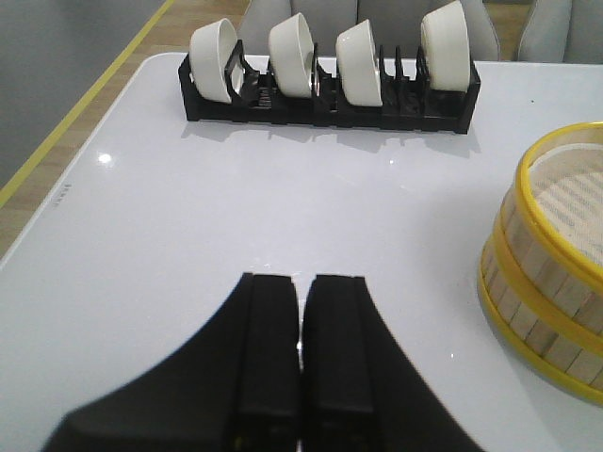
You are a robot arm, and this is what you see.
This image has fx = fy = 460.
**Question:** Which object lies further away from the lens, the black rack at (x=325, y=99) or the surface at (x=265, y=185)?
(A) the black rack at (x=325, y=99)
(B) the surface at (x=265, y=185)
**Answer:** A

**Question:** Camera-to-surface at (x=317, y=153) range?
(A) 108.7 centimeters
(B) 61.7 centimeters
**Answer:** B

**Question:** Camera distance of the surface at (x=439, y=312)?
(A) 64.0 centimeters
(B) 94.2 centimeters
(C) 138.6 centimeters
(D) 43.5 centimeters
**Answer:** D

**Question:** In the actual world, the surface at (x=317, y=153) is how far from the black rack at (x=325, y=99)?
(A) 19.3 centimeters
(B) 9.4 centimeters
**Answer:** B

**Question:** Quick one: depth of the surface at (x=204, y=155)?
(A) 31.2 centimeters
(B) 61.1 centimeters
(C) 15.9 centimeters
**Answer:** B

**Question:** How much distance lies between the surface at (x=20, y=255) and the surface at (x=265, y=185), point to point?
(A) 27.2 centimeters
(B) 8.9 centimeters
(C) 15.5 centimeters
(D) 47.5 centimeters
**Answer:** A

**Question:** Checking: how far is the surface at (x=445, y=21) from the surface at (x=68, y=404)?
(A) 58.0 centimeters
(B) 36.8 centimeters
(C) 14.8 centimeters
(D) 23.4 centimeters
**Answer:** A

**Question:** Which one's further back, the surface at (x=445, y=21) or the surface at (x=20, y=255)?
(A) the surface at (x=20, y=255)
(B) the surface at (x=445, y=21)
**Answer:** B

